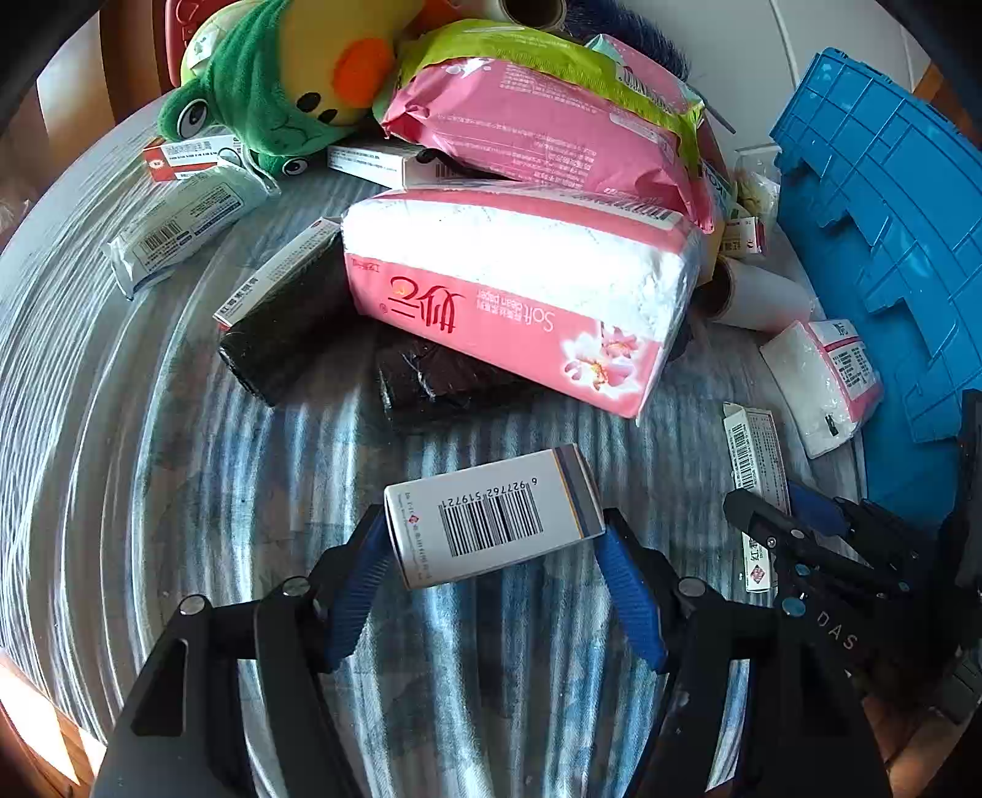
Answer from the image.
With respect to the picture, does the pink tissue pack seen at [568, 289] head down or up to reach the white barcode box seen at [479, 519]?
Down.

Would the robot find the white barcode box seen at [479, 519] too wide for its fingers, which open to 6.8 centimetres? True or false?
False.

